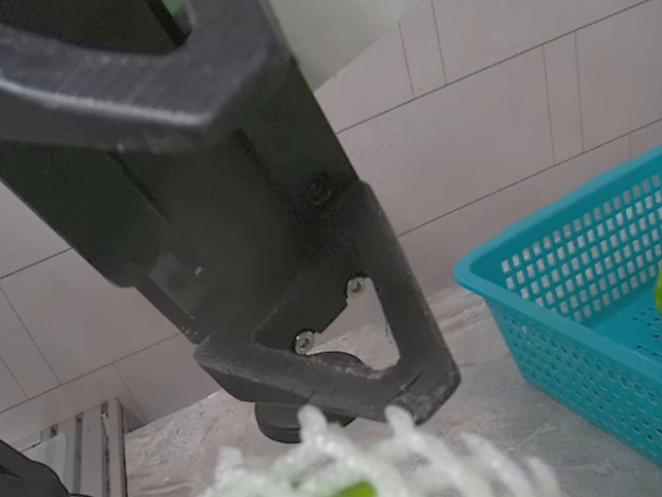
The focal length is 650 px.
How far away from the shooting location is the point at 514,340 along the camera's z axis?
0.515 meters

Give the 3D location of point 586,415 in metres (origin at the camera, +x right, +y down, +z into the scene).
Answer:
(0.193, 0.119, 0.478)

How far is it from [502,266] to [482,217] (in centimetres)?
25.8

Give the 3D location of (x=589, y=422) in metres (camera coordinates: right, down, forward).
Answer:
(0.196, 0.124, 0.478)

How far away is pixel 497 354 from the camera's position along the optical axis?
1.921 feet

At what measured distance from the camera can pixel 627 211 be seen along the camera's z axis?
0.579m

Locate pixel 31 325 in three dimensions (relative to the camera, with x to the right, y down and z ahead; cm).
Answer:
(-31.6, 8.0, 69.5)

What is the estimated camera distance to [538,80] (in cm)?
75.9

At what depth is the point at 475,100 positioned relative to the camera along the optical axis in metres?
0.748

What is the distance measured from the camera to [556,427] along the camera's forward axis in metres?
0.485

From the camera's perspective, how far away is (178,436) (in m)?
0.635

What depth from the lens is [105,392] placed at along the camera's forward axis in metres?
0.735

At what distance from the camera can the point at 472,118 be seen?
2.464ft

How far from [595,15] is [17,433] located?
0.759m
